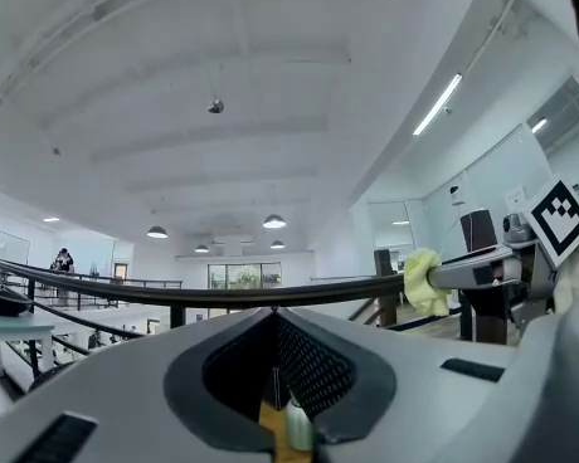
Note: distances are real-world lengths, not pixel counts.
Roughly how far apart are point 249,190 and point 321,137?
245.0 centimetres

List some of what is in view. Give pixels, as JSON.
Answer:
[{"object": "jar", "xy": [297, 427]}]

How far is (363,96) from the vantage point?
1.96m

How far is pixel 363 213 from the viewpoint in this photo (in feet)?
12.45

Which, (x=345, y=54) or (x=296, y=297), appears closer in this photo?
(x=296, y=297)

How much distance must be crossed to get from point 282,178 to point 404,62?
3.81m

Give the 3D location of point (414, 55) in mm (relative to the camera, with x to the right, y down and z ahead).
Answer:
(1001, -1326, 974)

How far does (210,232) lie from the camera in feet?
21.26

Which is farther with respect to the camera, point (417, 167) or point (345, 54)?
point (417, 167)

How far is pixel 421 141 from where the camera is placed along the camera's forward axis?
11.142 ft

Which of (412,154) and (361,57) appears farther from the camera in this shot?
(412,154)

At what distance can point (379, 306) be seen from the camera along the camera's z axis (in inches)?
97.95

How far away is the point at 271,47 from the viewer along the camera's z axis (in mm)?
1754

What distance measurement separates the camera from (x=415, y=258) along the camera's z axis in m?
0.22

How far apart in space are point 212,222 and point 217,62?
16.578 ft

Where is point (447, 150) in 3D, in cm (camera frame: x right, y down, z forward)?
(302.8, -146.6, 286.1)

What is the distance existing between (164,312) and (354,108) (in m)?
8.82

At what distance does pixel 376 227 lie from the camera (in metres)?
3.96
